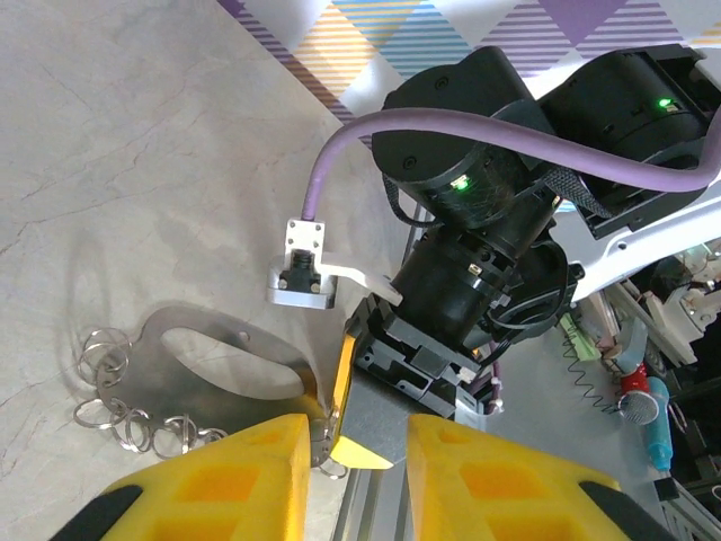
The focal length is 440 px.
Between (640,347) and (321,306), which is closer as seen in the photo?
(321,306)

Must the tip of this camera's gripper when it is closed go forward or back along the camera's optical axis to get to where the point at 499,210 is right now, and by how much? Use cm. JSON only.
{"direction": "forward", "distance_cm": 11.8}

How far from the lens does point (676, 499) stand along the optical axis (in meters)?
0.615

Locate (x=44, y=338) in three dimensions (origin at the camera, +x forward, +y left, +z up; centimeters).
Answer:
(21.8, 15.4, -3.3)

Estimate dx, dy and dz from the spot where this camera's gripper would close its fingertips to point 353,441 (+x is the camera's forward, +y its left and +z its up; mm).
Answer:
(143, 1, -55)

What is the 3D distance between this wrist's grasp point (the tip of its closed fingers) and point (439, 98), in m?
0.153

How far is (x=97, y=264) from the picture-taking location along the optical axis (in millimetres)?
256

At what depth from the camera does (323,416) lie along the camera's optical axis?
1.004 feet

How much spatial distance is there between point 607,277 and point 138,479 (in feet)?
1.165

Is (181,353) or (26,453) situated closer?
(26,453)

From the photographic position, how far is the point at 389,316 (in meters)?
0.229

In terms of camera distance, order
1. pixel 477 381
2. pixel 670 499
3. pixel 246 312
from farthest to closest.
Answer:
pixel 670 499 → pixel 477 381 → pixel 246 312

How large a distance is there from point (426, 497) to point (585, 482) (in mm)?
25

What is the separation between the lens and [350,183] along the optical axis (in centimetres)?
51.2

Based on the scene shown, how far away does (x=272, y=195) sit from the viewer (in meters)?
0.402

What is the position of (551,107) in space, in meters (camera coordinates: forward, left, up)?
(0.222, -0.100, 0.083)

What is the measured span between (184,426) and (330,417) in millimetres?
100

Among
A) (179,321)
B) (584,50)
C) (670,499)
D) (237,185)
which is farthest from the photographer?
(670,499)

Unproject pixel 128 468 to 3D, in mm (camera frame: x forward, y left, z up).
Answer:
(213, 110, -95)

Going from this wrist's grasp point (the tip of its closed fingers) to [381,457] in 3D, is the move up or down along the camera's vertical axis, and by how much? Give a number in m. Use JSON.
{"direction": "down", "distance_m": 0.065}

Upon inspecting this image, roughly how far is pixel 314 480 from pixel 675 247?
1.012 feet

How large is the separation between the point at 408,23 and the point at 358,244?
32.5cm

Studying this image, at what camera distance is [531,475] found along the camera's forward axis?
0.067m

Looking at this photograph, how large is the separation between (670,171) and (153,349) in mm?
260

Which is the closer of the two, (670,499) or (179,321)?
(179,321)

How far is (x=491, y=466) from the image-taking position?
0.071 metres

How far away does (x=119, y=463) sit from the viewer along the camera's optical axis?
0.693ft
